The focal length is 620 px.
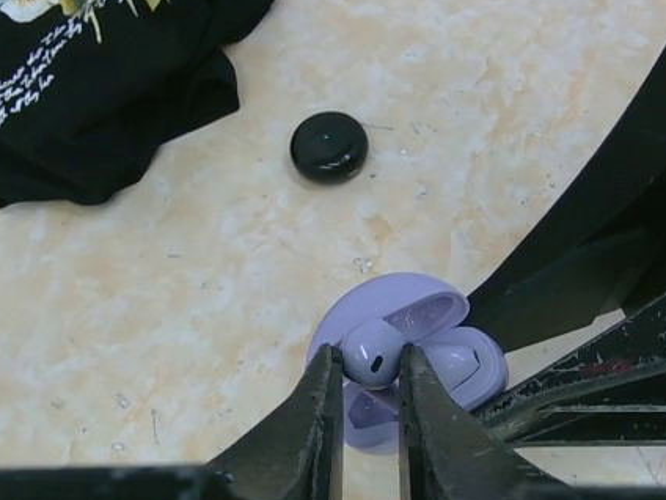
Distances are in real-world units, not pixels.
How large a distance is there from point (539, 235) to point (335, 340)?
0.196 ft

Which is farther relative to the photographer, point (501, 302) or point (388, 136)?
point (388, 136)

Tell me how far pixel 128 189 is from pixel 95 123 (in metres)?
0.053

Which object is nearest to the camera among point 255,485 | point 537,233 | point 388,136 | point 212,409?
point 255,485

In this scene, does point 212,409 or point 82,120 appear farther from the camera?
point 82,120

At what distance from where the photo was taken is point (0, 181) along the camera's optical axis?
15.72 inches

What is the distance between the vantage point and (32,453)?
0.334 meters

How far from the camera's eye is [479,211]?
36.1 cm

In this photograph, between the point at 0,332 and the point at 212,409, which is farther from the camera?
the point at 0,332

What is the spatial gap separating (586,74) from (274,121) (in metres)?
0.208

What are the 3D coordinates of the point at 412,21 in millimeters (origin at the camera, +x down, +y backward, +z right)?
(-163, -445, 57)

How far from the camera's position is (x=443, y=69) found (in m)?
0.418

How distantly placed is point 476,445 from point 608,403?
86mm

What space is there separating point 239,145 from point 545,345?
0.767 feet

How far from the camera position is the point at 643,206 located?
14.3 centimetres

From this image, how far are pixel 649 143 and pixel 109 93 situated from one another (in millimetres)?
317

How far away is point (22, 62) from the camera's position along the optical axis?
389 mm

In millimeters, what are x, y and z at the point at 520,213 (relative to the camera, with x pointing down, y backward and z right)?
(-22, -356, 110)

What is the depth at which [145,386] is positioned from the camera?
34.2cm

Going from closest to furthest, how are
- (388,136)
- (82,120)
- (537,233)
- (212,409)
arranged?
(537,233) → (212,409) → (82,120) → (388,136)

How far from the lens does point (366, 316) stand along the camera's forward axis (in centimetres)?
15.3

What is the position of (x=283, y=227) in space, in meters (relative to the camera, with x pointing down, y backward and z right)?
(-0.013, -0.378, -0.030)

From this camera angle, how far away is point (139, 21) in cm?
38.2
